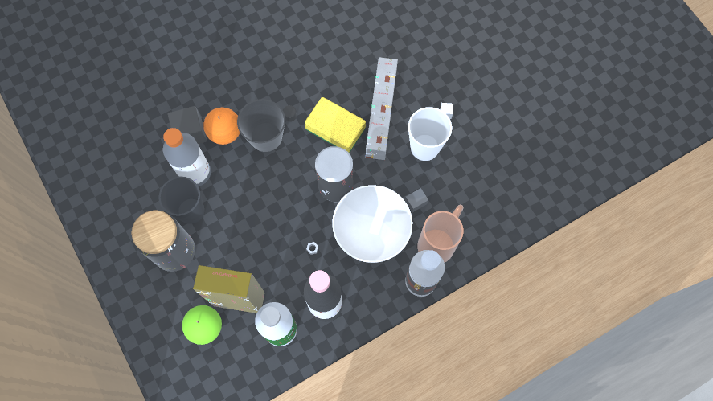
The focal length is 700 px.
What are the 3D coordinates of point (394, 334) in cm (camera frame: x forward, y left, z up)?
(215.8, -11.6, -41.4)

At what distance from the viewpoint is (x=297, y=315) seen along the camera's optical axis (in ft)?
4.11

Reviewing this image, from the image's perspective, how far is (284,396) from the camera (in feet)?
6.90

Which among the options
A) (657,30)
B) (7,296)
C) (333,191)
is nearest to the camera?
(7,296)

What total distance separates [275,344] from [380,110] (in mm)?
473

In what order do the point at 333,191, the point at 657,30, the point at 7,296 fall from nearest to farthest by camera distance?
the point at 7,296 < the point at 333,191 < the point at 657,30

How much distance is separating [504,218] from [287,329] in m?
0.46

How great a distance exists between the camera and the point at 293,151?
1.35 meters

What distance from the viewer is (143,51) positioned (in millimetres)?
1415

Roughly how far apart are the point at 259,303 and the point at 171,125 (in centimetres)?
37.4

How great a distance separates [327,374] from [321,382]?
3.2 centimetres

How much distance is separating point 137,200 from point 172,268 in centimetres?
16.5

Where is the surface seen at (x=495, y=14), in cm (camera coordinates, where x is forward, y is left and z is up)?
(144.3, -28.7, 38.4)

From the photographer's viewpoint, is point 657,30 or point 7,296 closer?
point 7,296

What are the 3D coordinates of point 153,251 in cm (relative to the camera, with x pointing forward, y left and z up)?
(114.2, 33.2, -8.3)

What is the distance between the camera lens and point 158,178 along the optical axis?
1.33 meters

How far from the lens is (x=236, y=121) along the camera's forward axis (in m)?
1.31

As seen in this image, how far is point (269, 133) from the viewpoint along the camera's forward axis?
135.6 centimetres

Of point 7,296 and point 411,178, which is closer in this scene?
point 7,296

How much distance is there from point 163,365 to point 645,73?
108.1cm

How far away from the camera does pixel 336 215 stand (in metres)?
1.27

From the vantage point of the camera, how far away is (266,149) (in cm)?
132.4
